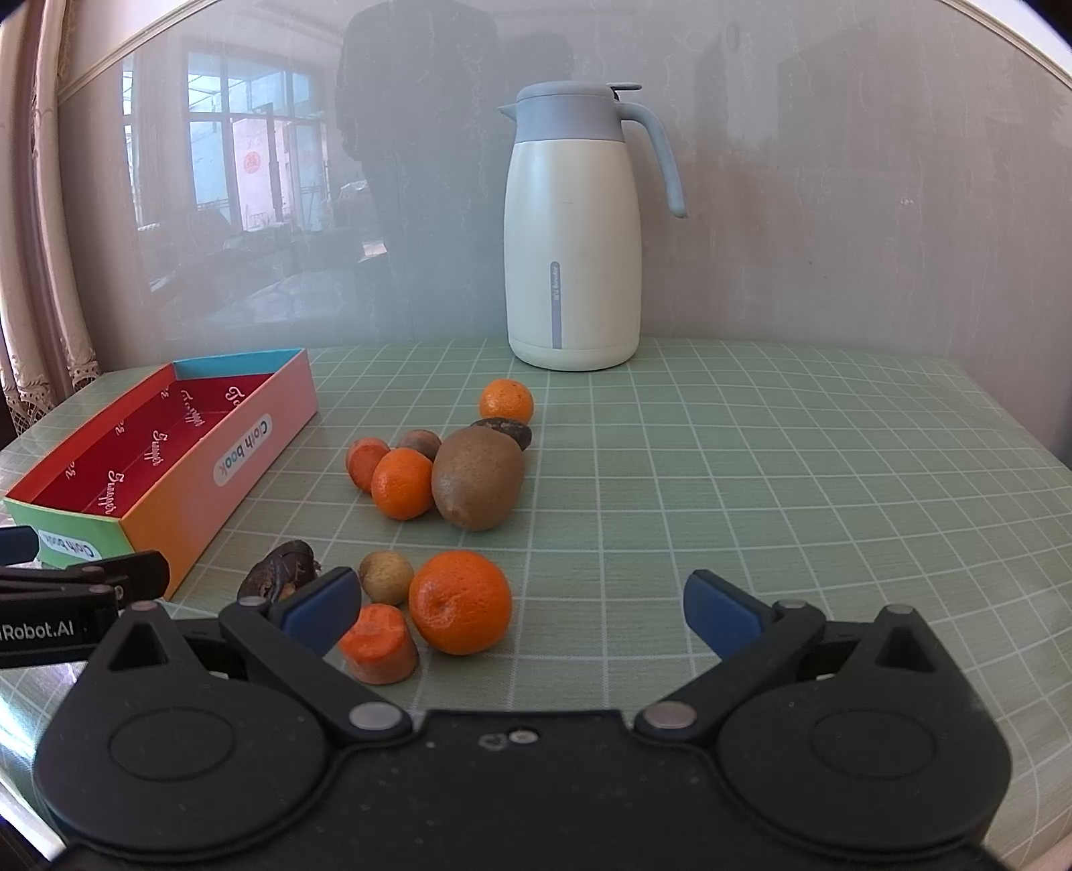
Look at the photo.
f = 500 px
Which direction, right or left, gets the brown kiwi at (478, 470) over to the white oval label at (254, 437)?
left

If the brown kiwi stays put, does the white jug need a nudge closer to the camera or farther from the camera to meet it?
closer

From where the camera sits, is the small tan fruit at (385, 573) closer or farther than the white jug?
closer

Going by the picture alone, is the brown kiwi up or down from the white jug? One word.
down

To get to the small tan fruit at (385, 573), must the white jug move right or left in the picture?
left

